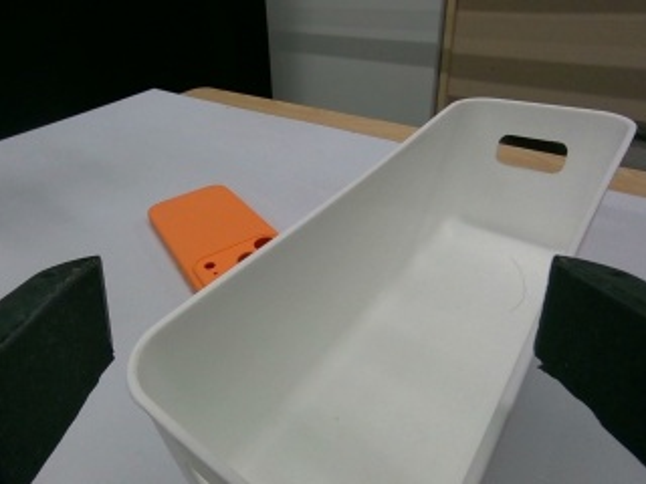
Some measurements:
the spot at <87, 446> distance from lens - 20.1cm.
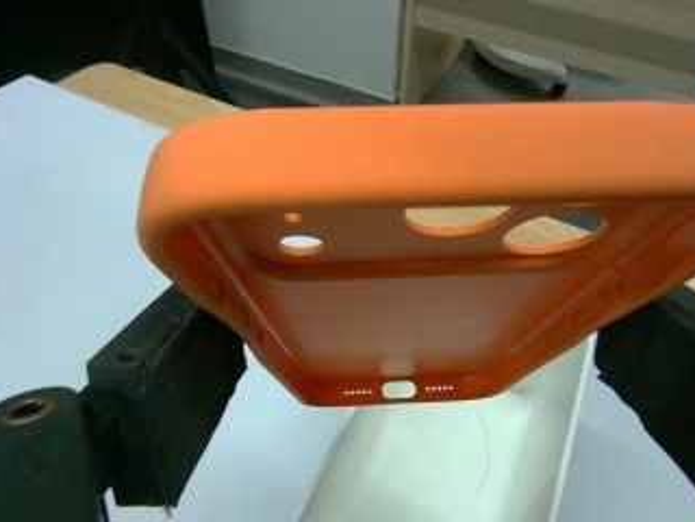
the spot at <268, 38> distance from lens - 165.9cm.
